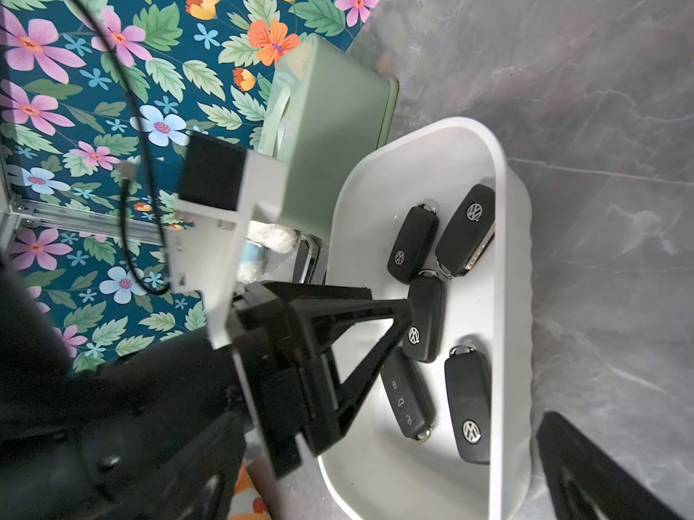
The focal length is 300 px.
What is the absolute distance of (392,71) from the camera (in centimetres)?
34.2

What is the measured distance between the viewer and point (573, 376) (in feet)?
0.527

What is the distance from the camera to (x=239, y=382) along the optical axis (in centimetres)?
13.2

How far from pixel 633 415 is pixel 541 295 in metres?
0.070

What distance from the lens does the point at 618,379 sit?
144mm

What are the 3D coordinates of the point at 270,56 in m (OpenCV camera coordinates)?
(-0.115, -0.293, 0.478)

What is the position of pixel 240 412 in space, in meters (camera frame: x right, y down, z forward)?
(-0.042, 0.058, 0.130)

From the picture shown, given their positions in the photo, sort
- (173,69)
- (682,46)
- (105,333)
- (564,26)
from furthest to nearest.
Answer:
(105,333) → (173,69) → (564,26) → (682,46)

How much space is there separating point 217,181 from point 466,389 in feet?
0.613

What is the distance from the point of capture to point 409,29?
326 millimetres

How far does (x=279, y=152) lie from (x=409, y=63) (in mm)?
165

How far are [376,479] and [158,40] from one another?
0.566m

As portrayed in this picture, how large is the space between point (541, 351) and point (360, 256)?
6.34 inches

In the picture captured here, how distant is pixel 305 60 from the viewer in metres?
0.295

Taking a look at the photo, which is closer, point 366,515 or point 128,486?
point 128,486

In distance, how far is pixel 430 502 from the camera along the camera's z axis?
0.671 feet

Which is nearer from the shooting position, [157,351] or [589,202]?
[157,351]

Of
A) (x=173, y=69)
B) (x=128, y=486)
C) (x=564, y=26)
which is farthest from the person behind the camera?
(x=173, y=69)

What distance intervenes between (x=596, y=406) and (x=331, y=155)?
0.279 meters

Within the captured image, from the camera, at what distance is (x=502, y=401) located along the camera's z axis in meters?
0.131

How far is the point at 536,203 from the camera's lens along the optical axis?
191mm

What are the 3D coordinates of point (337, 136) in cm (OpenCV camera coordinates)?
(-0.7, -11.7, 30.8)

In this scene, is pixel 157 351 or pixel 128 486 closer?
pixel 128 486
